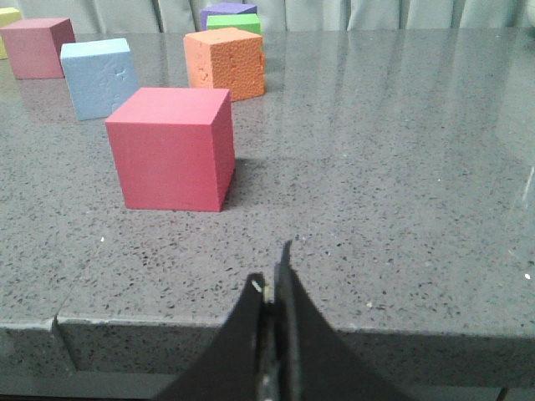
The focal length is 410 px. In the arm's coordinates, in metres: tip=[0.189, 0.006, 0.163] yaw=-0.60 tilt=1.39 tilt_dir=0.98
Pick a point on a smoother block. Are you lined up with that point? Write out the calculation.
Smoother block: pixel (101, 77)
Spot straight below the gripper: below the image
Gap right in the image ≈ -0.157 m
Gap up in the image ≈ 0.300 m
Image right, in the arm's axes = (cos(yaw), sin(yaw)) = (cos(-0.60), sin(-0.60)) = (0.825, -0.565)
Image up, in the arm's axes = (-sin(yaw), cos(yaw)) = (0.565, 0.825)
Move = gap right × image right + gap up × image up = -0.157 × (0.825, -0.565) + 0.300 × (0.565, 0.825) = (0.040, 0.336) m
Goal = tip + move = (0.189, 0.006) + (0.040, 0.336) = (0.229, 0.342) m
Length of the move = √(0.040² + 0.336²) = 0.338 m
Lined up (within 0.02 m)? 0.338 ≥ 0.02, so no
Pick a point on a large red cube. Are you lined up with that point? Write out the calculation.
Large red cube: pixel (174, 148)
Spot straight below the gripper: below the image
Gap right in the image ≈ -0.057 m
Gap up in the image ≈ 0.133 m
Image right, in the arm's axes = (cos(yaw), sin(yaw)) = (cos(-0.60), sin(-0.60)) = (0.825, -0.565)
Image up, in the arm's axes = (-sin(yaw), cos(yaw)) = (0.565, 0.825)
Move = gap right × image right + gap up × image up = -0.057 × (0.825, -0.565) + 0.133 × (0.565, 0.825) = (0.028, 0.142) m
Goal = tip + move = (0.189, 0.006) + (0.028, 0.142) = (0.217, 0.148) m
Length of the move = √(0.028² + 0.142²) = 0.145 m
Lined up (within 0.02 m)? 0.145 ≥ 0.02, so no
